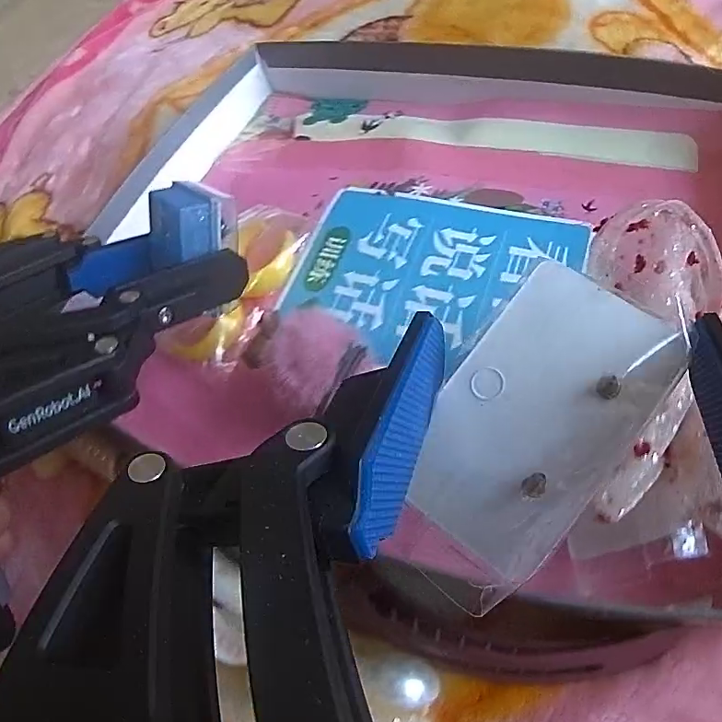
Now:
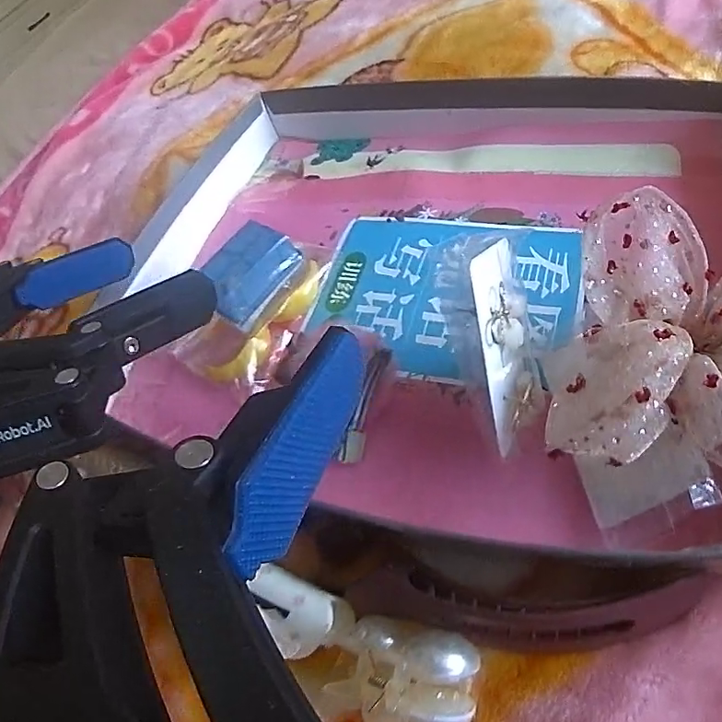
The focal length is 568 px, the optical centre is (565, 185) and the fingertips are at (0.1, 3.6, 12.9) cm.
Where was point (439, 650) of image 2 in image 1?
[398, 674]
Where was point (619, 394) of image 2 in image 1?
[616, 442]
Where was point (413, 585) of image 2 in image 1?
[373, 606]
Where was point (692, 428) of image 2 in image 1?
[684, 475]
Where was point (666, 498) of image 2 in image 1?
[646, 539]
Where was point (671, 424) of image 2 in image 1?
[664, 469]
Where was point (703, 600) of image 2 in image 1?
[677, 646]
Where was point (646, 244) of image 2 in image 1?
[662, 268]
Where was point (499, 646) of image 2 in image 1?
[460, 672]
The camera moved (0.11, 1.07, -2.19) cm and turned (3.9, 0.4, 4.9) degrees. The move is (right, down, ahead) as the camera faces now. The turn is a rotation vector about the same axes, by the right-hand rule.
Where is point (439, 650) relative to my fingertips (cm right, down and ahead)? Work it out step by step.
Same point in image 1: (398, 674)
Lens distortion: too large to triangulate
Estimated depth: about 11.6 cm
Right of the camera: about -3.6 cm
Down from the camera: about 13.0 cm
Offset = (right, down, depth) - fingertips = (-3.6, 13.0, 11.6) - (0.1, 3.6, 12.9) = (-3.7, 9.4, -1.3) cm
Is that point where the fingertips would close? no
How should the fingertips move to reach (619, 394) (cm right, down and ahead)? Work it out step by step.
Same point in image 1: (616, 442)
Lens distortion: noticeable, but triangulation still works here
With the camera's turn undone = (616, 442) rotated by (-3.9, -0.4, -4.9) degrees = (638, 484)
Disparity in y = 484 - 394 = 90 px
Pixels from centre = 484 - 185 = 299 px
Depth = (focal length * move down - pixels from centre * move ahead) / disparity = (568 * 1.07 - 299 * (-2.19)) / 90 = (607.76 - (-654.81)) / 90 = 1262.57 / 90 = 14.0 cm
Right of the camera: about 1.4 cm
Down from the camera: about 5.4 cm
Offset = (right, down, depth) - fingertips = (1.4, 5.4, 14.0) - (0.1, 3.6, 12.9) = (1.3, 1.8, 1.1) cm
Is that point where the fingertips would close? no
